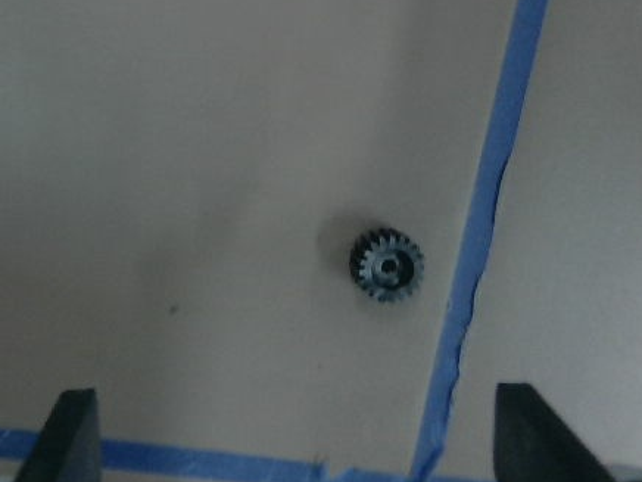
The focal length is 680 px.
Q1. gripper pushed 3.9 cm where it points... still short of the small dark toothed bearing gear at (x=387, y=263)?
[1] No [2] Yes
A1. 2

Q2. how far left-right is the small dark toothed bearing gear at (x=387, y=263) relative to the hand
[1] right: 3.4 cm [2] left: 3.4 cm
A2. 1

